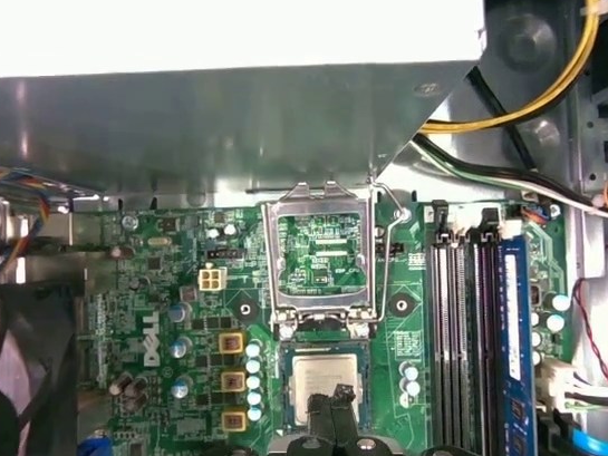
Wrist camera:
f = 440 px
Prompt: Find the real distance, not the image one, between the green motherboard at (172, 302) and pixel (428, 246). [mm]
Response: Around 126 millimeters

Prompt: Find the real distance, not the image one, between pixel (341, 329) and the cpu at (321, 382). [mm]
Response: Around 26 millimeters

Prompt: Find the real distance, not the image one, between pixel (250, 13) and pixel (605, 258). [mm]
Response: Around 228 millimeters

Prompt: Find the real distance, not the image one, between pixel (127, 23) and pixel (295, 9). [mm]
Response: Around 28 millimeters

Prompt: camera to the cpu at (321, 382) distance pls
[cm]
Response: Around 20.3 centimeters

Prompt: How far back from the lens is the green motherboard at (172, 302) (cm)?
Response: Around 21.3 centimeters

